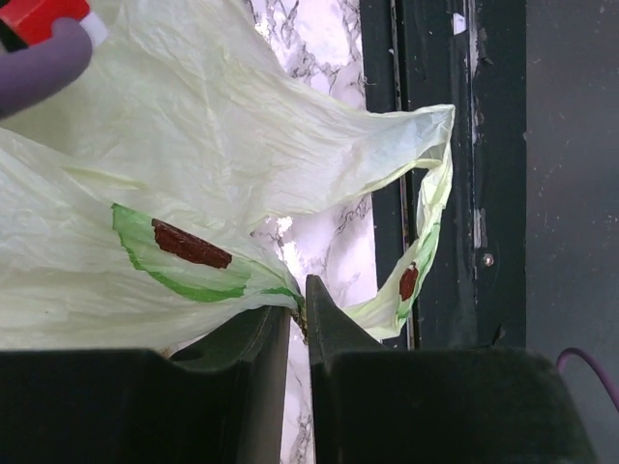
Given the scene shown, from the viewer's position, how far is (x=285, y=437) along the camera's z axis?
309mm

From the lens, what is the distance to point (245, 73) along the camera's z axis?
0.23 meters

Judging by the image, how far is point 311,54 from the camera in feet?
0.89

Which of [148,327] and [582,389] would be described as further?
[582,389]

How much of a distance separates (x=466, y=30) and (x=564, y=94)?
0.12 meters

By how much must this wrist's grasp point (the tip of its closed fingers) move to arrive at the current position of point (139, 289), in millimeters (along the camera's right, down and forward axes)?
(-69, 4, 16)

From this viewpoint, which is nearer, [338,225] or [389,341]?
[338,225]

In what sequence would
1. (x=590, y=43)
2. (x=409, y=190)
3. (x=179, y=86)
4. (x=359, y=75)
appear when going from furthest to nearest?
(x=590, y=43), (x=409, y=190), (x=359, y=75), (x=179, y=86)

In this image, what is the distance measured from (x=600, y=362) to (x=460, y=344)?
202mm

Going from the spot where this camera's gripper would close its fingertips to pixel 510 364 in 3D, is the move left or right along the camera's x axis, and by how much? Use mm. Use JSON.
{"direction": "right", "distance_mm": 23}

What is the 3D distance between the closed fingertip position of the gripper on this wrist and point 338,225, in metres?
0.15

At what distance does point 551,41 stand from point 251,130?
297 mm

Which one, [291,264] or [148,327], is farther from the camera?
[291,264]

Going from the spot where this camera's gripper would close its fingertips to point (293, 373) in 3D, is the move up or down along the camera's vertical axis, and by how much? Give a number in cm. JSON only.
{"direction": "down", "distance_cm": 9.1}

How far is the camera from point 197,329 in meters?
0.17

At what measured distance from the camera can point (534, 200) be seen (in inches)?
14.21

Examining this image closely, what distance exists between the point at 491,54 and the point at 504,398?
363 mm

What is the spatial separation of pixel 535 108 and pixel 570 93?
4.6 centimetres

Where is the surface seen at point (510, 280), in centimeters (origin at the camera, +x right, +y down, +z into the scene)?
(19.2, 4.3, 36.5)

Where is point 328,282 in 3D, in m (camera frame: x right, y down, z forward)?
(0.013, 0.037, 0.302)

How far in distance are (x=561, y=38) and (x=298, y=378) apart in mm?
383

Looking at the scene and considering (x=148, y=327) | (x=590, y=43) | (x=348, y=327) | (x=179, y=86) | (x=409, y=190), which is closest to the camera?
(x=348, y=327)

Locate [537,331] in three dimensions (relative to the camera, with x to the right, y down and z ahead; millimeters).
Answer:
(233, 98, 387)

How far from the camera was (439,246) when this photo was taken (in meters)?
0.33

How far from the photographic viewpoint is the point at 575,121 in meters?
0.36

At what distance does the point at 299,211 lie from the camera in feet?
0.83

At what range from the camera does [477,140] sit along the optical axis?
12.91 inches
